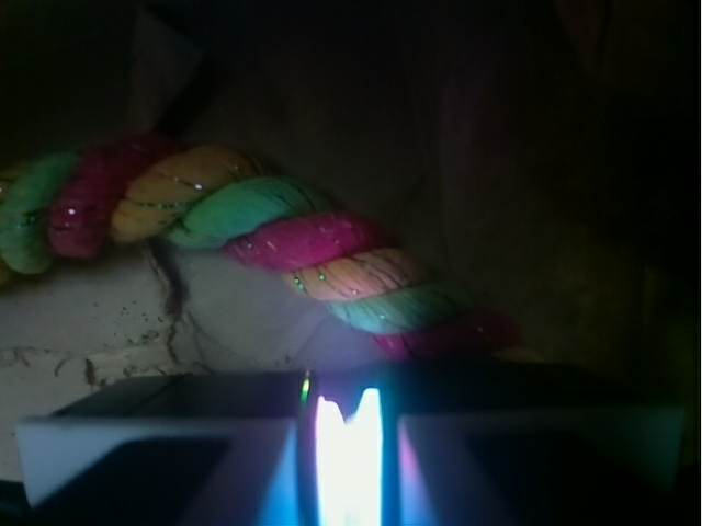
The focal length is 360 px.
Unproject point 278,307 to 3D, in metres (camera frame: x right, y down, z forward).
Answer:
(-0.012, 0.008, 0.077)

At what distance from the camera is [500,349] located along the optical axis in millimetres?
72

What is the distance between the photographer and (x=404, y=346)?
0.228 ft

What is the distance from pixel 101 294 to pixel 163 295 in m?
0.01

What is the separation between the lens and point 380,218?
75mm

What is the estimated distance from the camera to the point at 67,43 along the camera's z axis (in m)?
0.07

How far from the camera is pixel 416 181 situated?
7.5 cm

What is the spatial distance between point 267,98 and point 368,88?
2.1 cm

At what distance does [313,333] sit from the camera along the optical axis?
0.08m

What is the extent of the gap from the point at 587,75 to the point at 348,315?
74 millimetres

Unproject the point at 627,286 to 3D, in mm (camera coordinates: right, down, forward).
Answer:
(64, 4, 75)

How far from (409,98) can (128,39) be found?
59 millimetres

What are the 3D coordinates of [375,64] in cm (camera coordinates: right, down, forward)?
(0.9, -4.2, 7.3)

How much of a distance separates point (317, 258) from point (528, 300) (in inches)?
1.84

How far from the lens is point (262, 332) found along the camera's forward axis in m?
0.08

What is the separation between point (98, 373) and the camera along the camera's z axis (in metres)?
0.08

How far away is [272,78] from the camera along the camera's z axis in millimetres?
72
